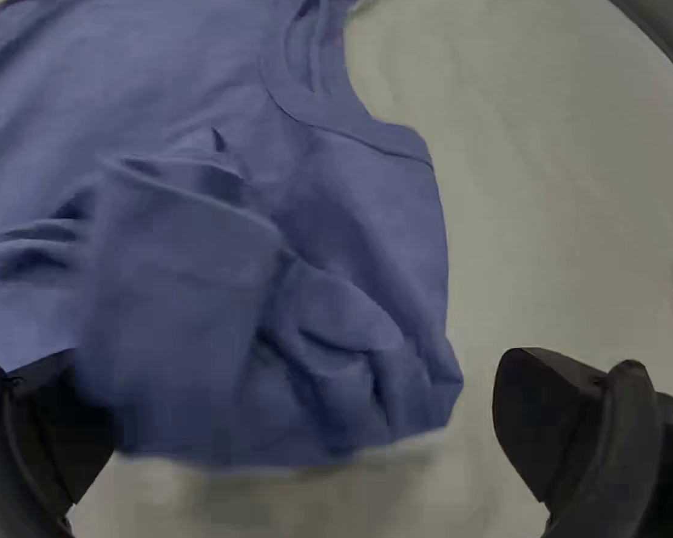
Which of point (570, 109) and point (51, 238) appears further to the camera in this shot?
point (570, 109)

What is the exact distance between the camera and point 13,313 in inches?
4.19

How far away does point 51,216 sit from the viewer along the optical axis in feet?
0.407

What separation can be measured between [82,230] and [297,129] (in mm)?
110

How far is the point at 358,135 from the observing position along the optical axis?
149 millimetres

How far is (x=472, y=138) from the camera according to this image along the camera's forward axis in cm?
17.8

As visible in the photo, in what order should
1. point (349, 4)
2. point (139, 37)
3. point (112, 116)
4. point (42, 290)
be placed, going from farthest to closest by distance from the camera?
point (349, 4), point (139, 37), point (112, 116), point (42, 290)

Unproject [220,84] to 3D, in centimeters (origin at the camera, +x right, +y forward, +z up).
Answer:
(-6.3, 16.1, 9.8)

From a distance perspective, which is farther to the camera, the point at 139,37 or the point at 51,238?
the point at 139,37

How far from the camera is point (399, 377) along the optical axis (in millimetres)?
111

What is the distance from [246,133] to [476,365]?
0.146 metres

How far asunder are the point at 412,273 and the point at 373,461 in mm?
71

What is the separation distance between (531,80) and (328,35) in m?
0.159

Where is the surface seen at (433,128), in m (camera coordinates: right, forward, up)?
(0.055, 0.176, 0.076)

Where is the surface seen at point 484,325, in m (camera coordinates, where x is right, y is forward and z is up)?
(0.063, 0.140, -0.026)

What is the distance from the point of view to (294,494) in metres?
0.111

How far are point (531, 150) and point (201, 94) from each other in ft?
0.643

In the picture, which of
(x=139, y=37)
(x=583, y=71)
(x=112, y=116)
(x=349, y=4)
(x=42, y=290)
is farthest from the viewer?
(x=583, y=71)

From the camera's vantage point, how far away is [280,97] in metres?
0.160

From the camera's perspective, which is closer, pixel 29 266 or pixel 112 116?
pixel 29 266

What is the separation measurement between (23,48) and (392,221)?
31.0 cm

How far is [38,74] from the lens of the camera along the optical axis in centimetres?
14.9

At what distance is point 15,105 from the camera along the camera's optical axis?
0.140 metres
